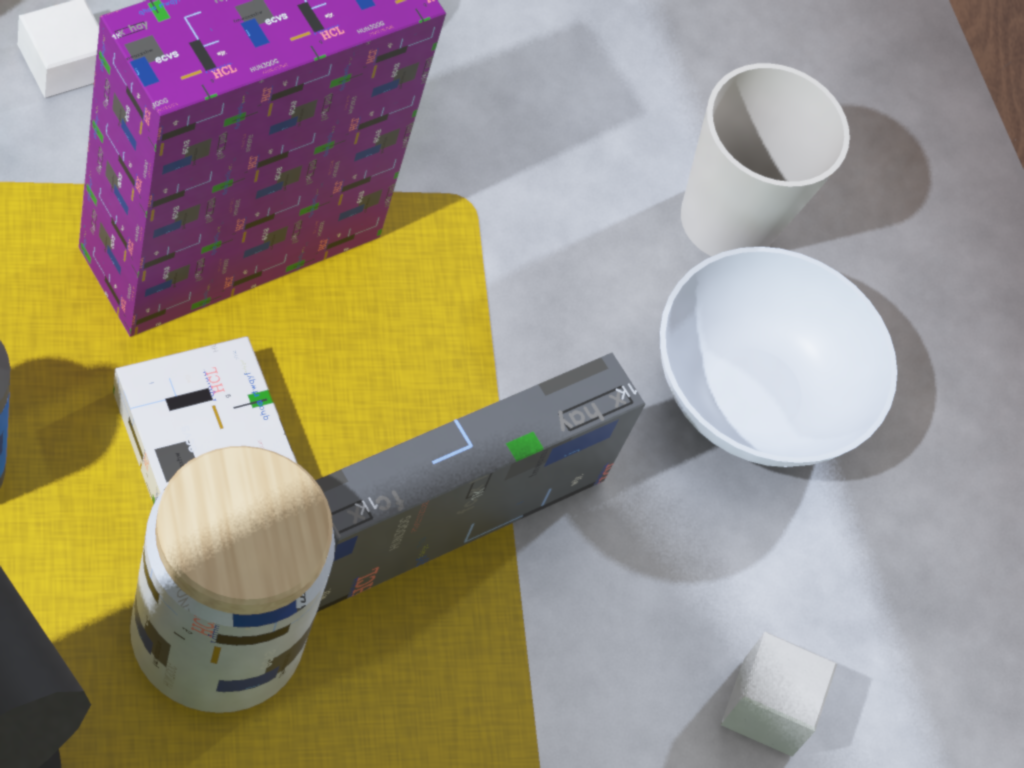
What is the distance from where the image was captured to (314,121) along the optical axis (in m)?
1.195

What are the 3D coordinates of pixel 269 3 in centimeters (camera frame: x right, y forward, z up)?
(-11.7, 115.3, 18.4)

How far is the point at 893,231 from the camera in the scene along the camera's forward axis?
1432 millimetres

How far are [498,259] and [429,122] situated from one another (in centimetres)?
9.8

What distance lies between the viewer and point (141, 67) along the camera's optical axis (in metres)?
1.120

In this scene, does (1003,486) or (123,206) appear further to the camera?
(1003,486)

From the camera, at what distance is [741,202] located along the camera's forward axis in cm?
133.1

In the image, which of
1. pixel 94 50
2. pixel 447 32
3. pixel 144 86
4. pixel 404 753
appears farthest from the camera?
pixel 447 32

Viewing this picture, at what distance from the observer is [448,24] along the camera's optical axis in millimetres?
1437

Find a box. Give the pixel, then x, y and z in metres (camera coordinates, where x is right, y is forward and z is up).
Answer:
(196,408), at (-0.165, 1.248, -0.013)

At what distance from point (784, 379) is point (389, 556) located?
10.81 inches

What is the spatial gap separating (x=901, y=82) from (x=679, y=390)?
1.034 feet

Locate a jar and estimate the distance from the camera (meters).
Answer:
[231, 578], 1.088 meters

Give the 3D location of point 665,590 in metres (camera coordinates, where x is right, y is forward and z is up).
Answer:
(0.083, 1.285, -0.111)

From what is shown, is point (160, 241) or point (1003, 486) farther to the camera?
point (1003, 486)

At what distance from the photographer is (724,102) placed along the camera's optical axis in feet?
4.432

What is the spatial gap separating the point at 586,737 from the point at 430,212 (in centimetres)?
32.3

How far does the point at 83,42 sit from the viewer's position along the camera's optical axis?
1.340 m

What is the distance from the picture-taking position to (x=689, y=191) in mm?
1376
